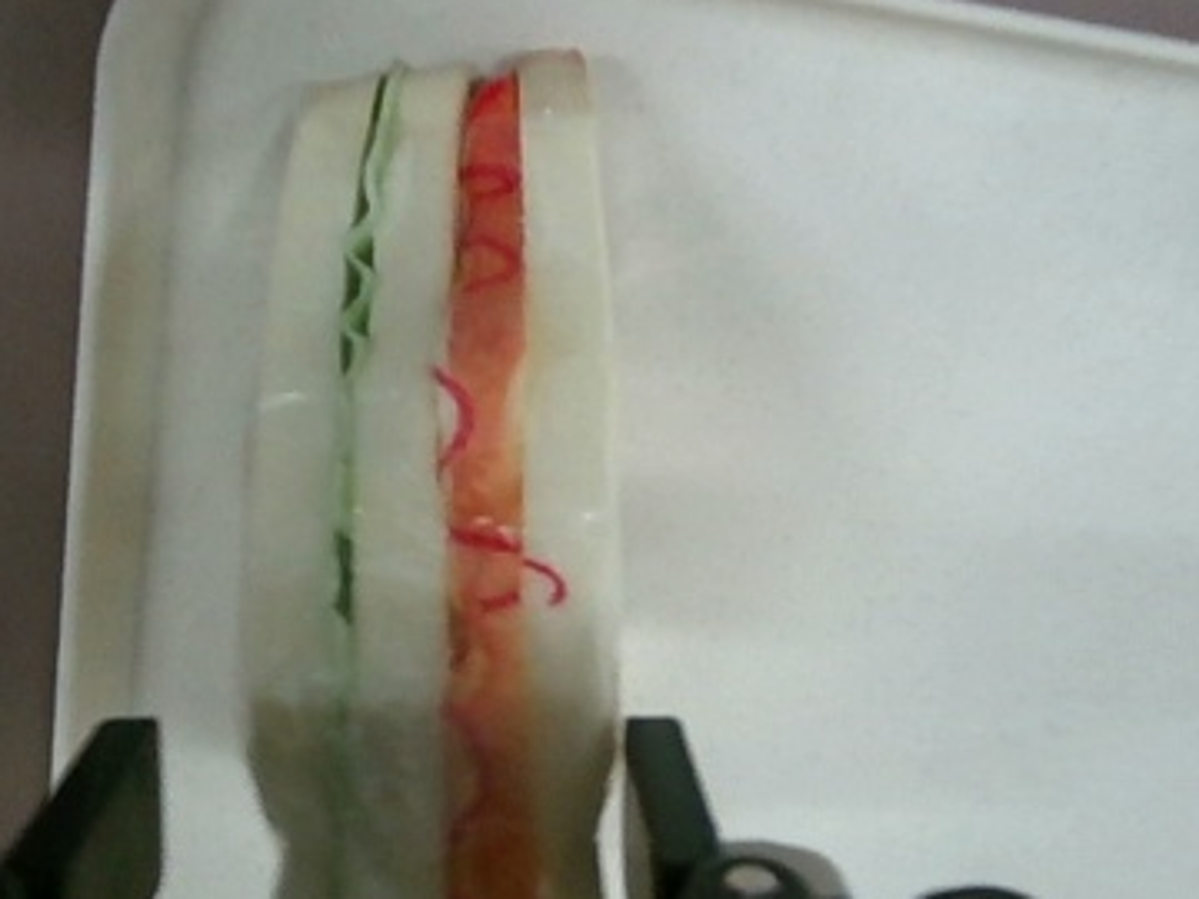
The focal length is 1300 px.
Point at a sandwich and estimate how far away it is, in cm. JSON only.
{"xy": [431, 551], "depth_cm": 15.7}
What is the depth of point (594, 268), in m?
0.180
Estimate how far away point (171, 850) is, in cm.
25.5
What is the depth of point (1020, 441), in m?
0.236
